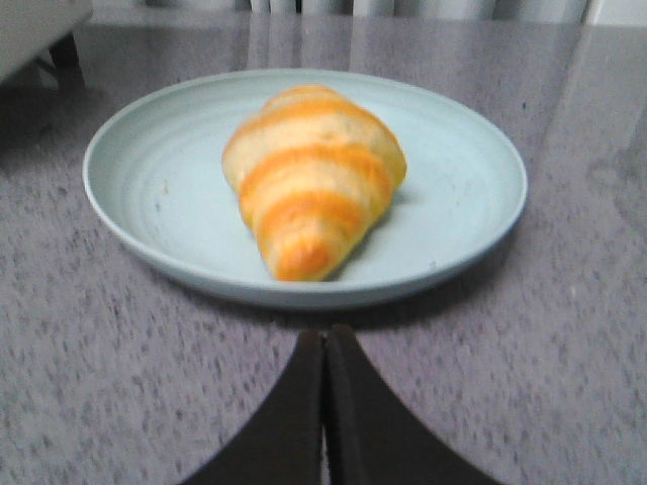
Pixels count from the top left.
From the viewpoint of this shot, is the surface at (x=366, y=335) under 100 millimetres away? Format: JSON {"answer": false}
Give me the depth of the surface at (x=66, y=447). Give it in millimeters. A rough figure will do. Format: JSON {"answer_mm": 144}
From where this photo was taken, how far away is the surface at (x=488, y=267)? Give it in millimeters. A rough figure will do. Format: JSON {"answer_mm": 220}
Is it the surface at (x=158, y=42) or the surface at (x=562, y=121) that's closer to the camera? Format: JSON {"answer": "surface at (x=562, y=121)"}
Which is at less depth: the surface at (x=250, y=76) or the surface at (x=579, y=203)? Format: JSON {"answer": "surface at (x=579, y=203)"}
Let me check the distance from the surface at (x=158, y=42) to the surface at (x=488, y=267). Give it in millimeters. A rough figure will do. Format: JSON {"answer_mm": 376}
